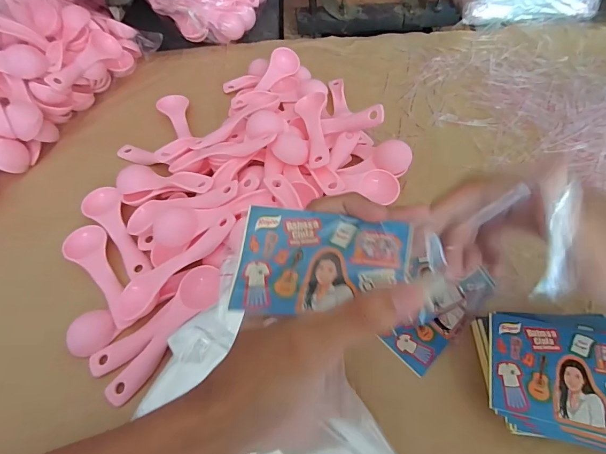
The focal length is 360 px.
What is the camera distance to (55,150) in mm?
421

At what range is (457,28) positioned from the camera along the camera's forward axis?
507 mm

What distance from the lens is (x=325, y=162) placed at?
1.059ft

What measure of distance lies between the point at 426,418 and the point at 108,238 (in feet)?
0.979

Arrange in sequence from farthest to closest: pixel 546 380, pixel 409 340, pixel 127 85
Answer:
1. pixel 127 85
2. pixel 409 340
3. pixel 546 380

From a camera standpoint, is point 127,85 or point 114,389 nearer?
point 114,389

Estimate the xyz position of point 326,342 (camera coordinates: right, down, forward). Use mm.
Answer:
(11, 51, 165)

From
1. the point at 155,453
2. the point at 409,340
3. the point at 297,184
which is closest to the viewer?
the point at 155,453

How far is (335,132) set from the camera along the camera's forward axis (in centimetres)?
34.6

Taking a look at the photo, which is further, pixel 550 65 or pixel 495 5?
pixel 495 5

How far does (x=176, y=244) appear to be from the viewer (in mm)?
306

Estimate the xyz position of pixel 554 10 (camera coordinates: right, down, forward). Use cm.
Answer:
(37.1, -31.8, 49.2)

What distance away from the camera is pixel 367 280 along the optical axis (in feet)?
0.638

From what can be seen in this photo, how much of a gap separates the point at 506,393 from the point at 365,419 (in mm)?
90

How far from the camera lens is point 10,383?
0.348 m

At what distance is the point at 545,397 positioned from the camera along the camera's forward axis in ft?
0.715

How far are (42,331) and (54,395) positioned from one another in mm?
62

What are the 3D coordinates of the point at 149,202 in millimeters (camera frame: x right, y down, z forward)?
(-139, -23, 338)

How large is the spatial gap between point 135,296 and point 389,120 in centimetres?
30.7

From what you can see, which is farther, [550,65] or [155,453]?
[550,65]

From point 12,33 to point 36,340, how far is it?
0.324 m

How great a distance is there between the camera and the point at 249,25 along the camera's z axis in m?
0.505

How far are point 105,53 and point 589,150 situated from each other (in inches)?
21.73
